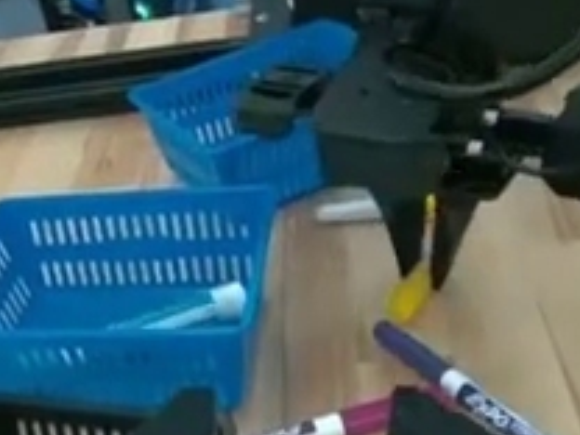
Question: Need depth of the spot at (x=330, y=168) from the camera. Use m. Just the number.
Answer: 0.355

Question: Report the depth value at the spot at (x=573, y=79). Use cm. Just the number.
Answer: 63.6

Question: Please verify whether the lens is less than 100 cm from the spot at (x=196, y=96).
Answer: Yes

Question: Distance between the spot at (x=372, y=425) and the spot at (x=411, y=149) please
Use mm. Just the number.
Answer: 120

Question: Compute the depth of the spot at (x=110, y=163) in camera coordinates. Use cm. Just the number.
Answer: 61.4

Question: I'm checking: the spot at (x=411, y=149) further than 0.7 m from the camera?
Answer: No

